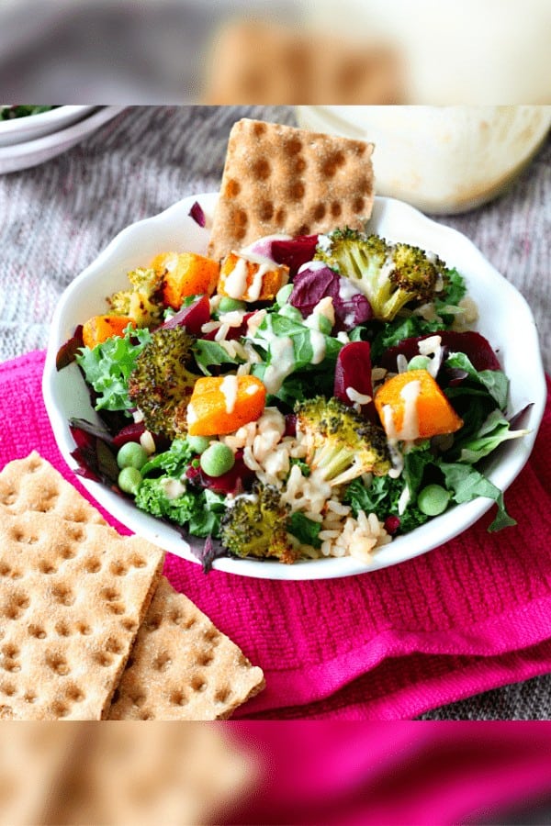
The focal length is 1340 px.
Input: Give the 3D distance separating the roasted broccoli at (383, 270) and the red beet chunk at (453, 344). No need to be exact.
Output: approx 34 mm
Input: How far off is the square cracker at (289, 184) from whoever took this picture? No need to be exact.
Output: It's 495 mm away.
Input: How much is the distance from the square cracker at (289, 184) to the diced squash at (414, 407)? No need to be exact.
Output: That's roughly 127 mm.
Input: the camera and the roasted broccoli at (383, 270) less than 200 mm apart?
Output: Nope
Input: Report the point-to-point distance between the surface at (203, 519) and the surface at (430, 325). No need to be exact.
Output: 103 mm
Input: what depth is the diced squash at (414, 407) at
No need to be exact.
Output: Roughly 407 mm from the viewpoint.
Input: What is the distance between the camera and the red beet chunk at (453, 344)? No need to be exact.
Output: Somewhere near 443 mm.
